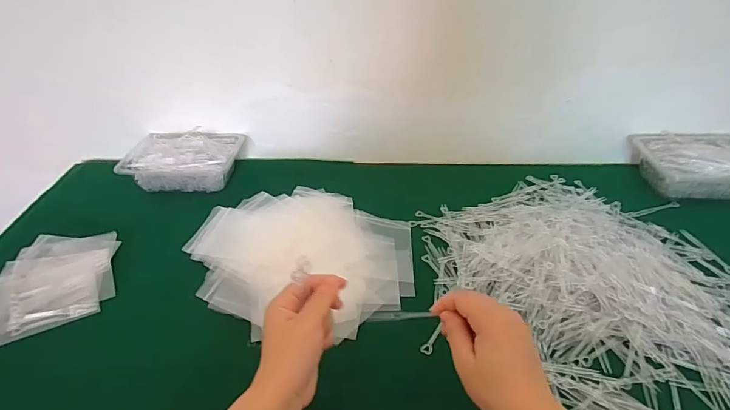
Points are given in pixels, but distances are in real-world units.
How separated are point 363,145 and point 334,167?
0.208 ft

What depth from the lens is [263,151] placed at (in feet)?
2.508

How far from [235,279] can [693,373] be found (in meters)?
0.499

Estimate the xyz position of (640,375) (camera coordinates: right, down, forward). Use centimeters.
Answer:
(27.5, 17.0, 43.1)

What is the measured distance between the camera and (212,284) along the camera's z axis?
0.520 metres

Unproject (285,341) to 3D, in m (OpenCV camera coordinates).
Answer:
(-0.066, 0.114, 0.360)

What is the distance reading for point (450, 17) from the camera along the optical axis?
0.663 meters

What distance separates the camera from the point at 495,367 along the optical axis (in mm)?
337

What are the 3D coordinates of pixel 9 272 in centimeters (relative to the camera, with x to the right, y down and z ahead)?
(-44.7, 8.4, 54.3)

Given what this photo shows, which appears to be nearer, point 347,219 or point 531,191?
point 347,219

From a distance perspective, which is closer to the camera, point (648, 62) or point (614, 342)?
point (614, 342)

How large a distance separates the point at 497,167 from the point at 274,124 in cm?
39.2

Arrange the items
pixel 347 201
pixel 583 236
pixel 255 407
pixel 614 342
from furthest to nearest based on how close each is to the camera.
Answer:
pixel 347 201 > pixel 583 236 > pixel 614 342 > pixel 255 407

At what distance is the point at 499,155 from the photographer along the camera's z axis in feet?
2.402

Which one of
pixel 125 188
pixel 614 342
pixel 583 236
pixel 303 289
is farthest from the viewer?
pixel 125 188

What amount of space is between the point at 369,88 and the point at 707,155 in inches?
20.41

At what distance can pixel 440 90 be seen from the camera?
71.3 centimetres

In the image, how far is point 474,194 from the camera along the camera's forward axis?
0.683 metres

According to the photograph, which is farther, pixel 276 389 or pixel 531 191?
pixel 531 191

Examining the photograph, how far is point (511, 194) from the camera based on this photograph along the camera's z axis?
686mm

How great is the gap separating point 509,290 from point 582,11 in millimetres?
445

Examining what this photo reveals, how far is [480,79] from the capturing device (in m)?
0.691

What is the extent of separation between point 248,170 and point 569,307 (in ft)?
1.718
